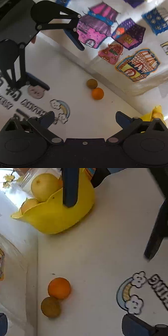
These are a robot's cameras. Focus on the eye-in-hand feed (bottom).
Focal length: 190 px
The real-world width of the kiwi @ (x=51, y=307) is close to 2.8 centimeters.
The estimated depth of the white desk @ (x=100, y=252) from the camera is 28.6 centimeters.
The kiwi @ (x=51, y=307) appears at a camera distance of 24.3 centimeters.
